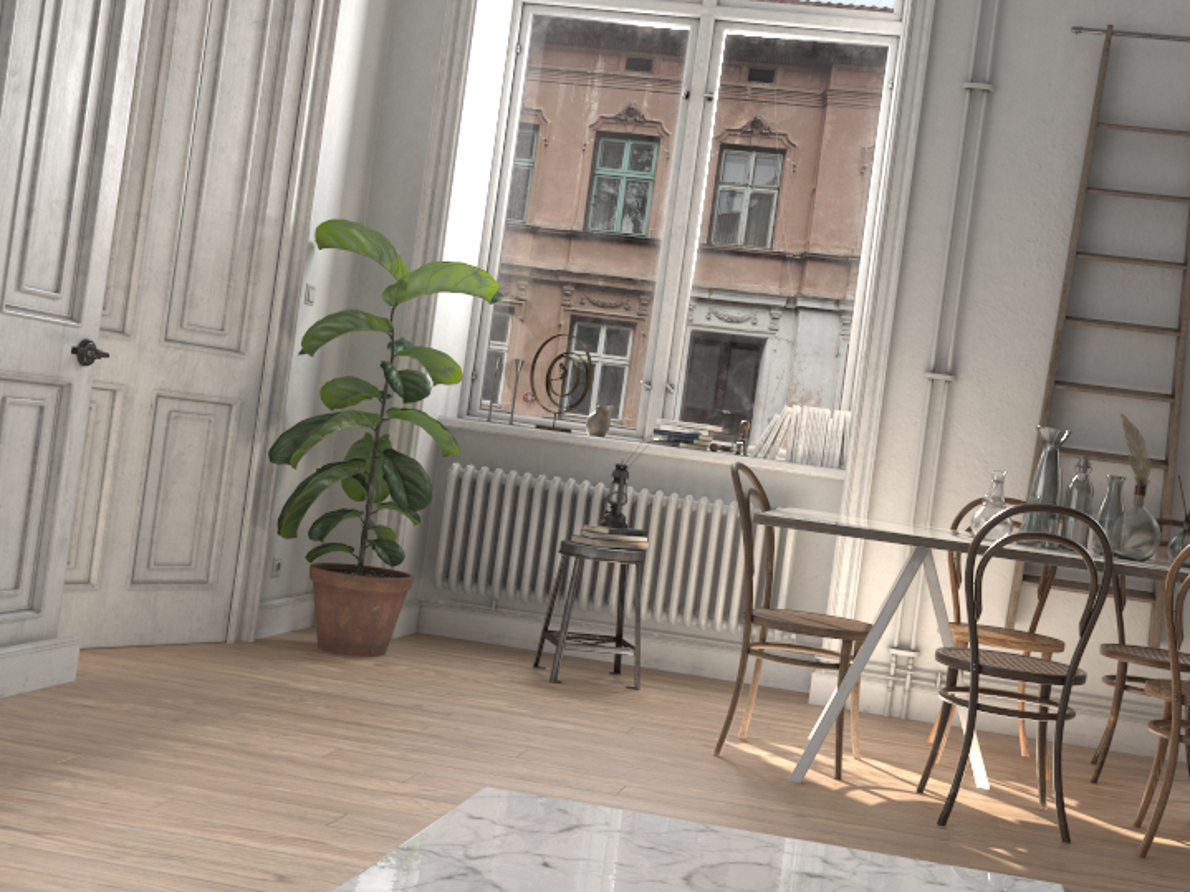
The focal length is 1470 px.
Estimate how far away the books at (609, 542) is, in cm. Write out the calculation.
Edge pixels: (569, 539), (648, 543)
Actual size ≈ 31.2 cm
Size in the image = √((648 - 569)² + (543 - 539)²) = 79 px
Distance = focal length · actual size / size in the image = 1470 · 31.2 / 79 = 580.6 cm
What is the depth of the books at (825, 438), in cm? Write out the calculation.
Edge pixels: (828, 410), (825, 466)
Actual size ≈ 24.1 cm
Size in the image = √((828 - 825)² + (466 - 410)²) = 56 px
Distance = focal length · actual size / size in the image = 1470 · 24.1 / 56 = 632.6 cm
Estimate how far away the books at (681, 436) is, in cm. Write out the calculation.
Edge pixels: (652, 435), (711, 440)
Actual size ≈ 25.4 cm
Size in the image = √((711 - 652)² + (440 - 435)²) = 59 px
Distance = focal length · actual size / size in the image = 1470 · 25.4 / 59 = 632.8 cm
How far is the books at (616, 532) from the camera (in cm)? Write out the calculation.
Edge pixels: (579, 530), (646, 531)
Actual size ≈ 26.3 cm
Size in the image = √((646 - 579)² + (531 - 530)²) = 67 px
Distance = focal length · actual size / size in the image = 1470 · 26.3 / 67 = 577.0 cm
